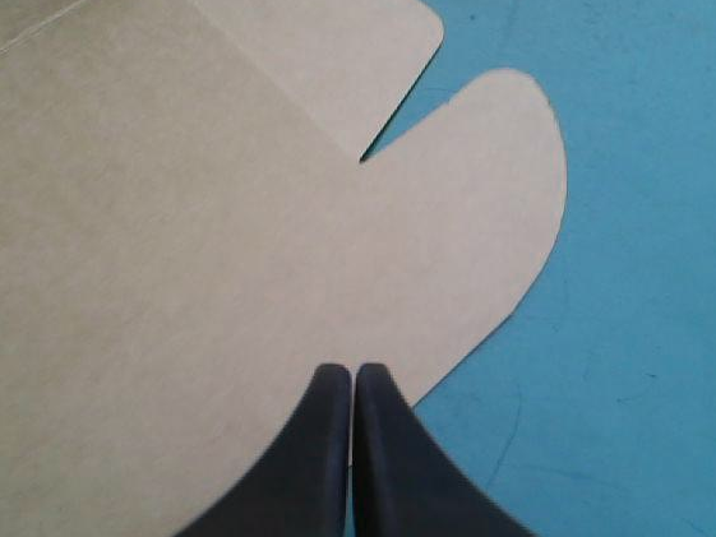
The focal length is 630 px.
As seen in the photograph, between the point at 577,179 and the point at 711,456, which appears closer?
the point at 711,456

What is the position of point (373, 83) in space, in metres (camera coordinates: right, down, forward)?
(0.008, -0.098, 0.329)

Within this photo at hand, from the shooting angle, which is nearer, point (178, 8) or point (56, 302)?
point (56, 302)

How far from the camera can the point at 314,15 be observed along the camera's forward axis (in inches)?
13.61

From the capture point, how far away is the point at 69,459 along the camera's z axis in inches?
9.73

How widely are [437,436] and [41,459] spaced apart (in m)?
0.155

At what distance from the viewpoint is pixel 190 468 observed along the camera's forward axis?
0.816 ft

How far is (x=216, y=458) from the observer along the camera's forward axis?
0.251 m

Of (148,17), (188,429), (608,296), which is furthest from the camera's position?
(148,17)

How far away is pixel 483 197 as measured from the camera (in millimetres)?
304

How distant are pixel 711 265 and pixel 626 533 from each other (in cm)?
12.9

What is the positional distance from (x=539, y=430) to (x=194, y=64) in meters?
0.243

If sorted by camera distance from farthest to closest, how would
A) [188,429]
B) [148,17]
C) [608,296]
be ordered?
[148,17], [608,296], [188,429]

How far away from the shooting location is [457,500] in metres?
0.077

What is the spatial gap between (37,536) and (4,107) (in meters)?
0.200

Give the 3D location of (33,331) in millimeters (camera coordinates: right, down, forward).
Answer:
(-136, 26, 266)

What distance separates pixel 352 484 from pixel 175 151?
23.5 centimetres

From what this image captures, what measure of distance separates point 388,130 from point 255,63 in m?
0.080

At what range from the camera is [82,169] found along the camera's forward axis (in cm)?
29.8

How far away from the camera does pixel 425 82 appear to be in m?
0.332

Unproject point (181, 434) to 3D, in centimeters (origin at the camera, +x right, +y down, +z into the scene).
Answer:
(-7.0, 6.6, 25.3)

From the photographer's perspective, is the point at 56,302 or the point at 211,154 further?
the point at 211,154

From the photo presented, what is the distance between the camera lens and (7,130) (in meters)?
0.303
